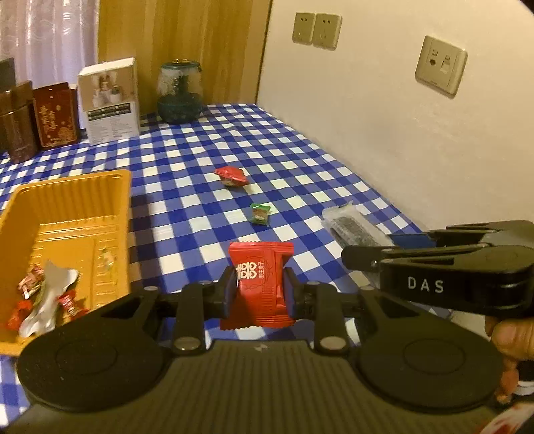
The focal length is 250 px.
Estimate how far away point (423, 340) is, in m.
0.052
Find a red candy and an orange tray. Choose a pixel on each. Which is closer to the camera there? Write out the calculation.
Red candy: at (230, 175), depth: about 38.8 cm
Orange tray: at (67, 200), depth: about 29.7 cm
Depths: 29.7 < 38.8
Answer: orange tray
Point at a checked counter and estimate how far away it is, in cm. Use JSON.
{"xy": [300, 160], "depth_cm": 53.1}
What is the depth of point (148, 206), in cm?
36.3
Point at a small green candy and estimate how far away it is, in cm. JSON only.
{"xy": [260, 213], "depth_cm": 36.4}
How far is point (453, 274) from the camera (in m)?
0.081
